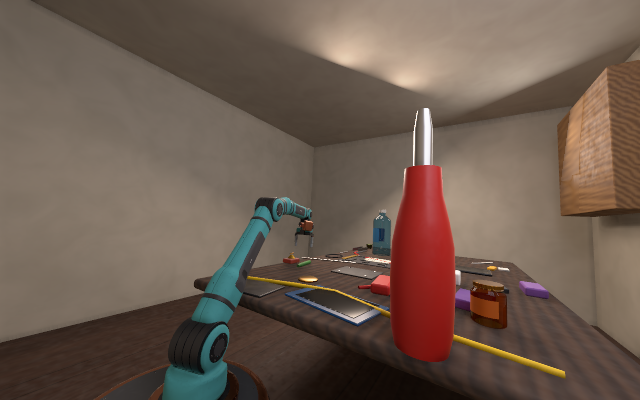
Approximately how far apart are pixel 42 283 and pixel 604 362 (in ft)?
10.922

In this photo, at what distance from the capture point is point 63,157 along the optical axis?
1980mm

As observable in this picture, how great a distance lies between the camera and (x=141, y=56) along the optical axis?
7.979 ft

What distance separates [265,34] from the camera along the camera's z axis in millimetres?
2049

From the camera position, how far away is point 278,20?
1.896 meters

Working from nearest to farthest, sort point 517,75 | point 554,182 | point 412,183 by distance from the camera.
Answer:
1. point 412,183
2. point 517,75
3. point 554,182

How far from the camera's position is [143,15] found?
1919 mm

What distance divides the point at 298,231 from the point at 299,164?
325.2 cm

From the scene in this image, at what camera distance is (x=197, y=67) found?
8.414ft

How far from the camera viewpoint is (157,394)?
69.9 centimetres

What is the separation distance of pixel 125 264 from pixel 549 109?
5.480 meters

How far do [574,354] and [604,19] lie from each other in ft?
8.476

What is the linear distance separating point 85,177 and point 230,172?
153.7cm

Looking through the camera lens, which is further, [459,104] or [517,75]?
[459,104]

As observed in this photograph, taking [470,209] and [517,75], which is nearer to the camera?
[517,75]

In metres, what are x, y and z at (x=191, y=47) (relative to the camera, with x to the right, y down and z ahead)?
(-1.285, -1.525, 2.260)

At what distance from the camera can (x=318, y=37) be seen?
2.051 m

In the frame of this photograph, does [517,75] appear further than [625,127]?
Yes

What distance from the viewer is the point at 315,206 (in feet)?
16.353

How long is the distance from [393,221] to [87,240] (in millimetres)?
3967

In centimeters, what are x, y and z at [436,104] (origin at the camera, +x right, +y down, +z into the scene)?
(158.2, -129.7, 307.0)

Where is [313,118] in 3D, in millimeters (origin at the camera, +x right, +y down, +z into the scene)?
(-106, -1333, 3697)

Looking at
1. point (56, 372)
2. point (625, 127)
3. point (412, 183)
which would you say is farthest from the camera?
point (625, 127)
